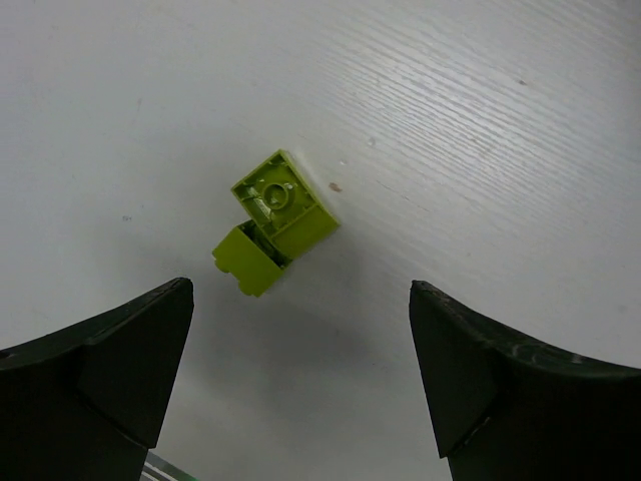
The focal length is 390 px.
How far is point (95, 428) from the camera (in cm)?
8.6
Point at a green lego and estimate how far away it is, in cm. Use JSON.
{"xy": [290, 220], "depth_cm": 19.0}
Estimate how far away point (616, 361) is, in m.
0.20
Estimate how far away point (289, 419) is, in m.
0.24
